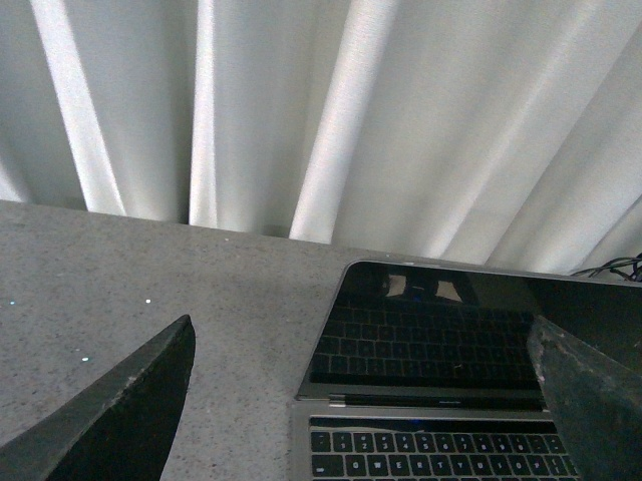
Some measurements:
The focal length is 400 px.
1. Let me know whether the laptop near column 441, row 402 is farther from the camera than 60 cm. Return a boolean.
false
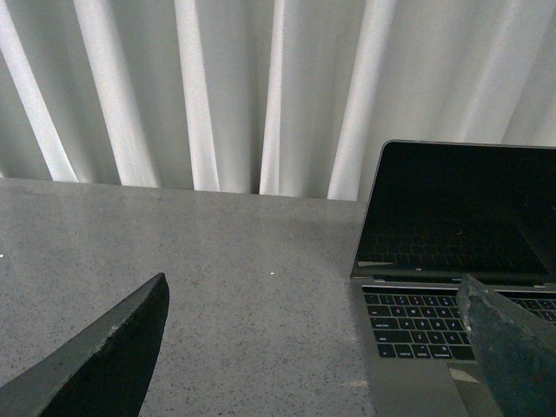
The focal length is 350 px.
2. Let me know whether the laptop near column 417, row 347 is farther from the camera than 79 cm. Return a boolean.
false
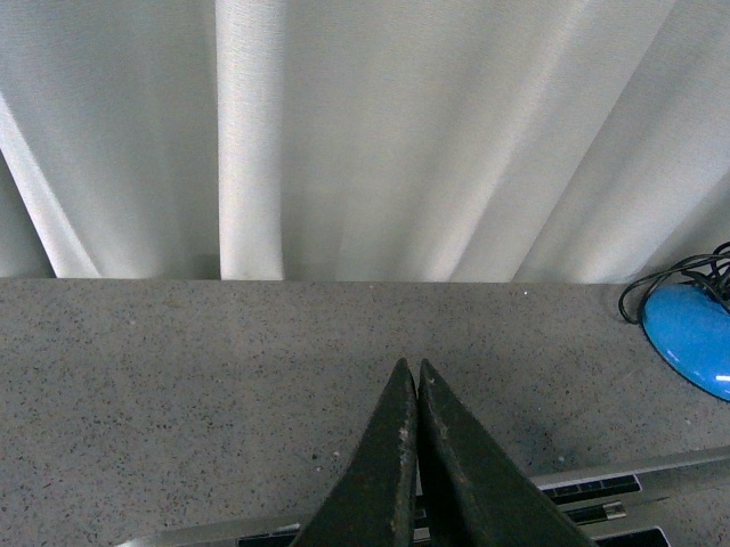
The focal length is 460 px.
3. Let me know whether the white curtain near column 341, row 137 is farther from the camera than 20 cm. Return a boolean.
true
